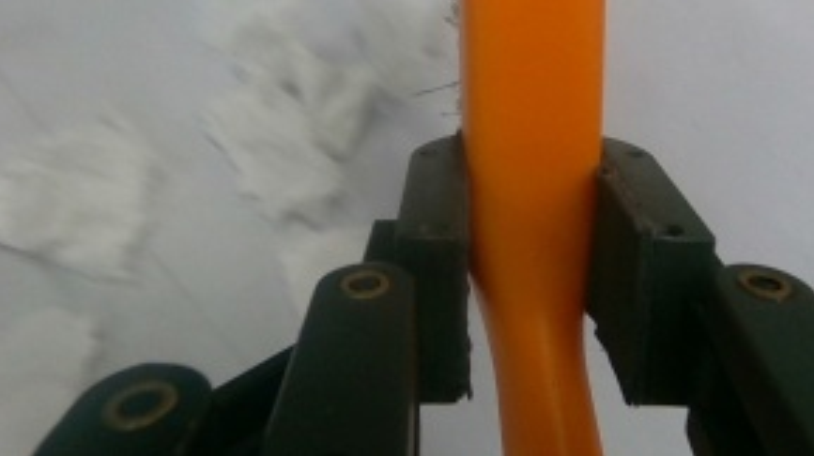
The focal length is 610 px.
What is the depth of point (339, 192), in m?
0.21
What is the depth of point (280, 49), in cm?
22.5
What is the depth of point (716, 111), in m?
0.24
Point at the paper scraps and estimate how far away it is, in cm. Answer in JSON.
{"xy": [88, 198], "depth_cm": 19.7}
